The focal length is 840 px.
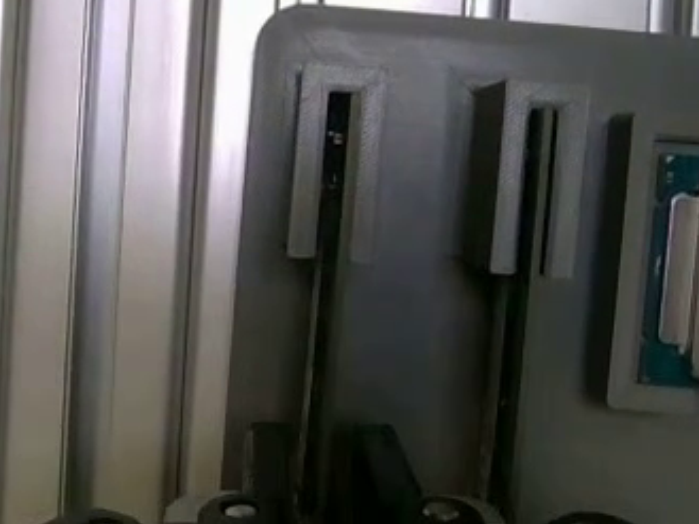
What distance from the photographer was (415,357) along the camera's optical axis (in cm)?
17.6

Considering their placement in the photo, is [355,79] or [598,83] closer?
[355,79]

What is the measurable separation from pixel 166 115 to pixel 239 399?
0.203ft

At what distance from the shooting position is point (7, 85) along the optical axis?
0.559 ft

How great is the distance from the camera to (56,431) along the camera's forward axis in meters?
0.178

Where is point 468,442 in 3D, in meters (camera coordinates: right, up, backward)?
(0.024, -0.037, -0.179)

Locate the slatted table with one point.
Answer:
(7,208)

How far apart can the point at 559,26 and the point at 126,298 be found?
0.351ft

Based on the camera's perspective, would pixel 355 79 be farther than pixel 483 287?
No

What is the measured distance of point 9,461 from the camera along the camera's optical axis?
17.8 cm

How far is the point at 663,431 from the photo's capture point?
0.183 metres

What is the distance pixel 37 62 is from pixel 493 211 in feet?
0.327

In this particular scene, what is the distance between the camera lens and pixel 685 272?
6.56 inches

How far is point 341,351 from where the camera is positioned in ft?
0.564

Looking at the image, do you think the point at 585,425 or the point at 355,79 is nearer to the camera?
the point at 355,79

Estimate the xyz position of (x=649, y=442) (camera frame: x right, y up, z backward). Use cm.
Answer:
(6.1, -3.7, -18.3)

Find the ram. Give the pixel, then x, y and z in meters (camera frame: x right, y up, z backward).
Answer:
(321, 315), at (-0.006, -0.010, -0.169)

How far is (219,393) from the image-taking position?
0.180m
